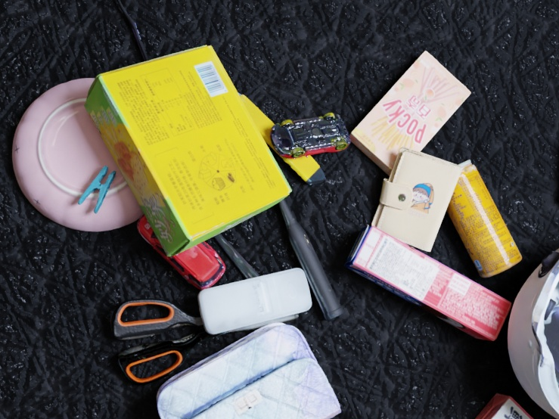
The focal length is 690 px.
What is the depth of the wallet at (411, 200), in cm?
87.4
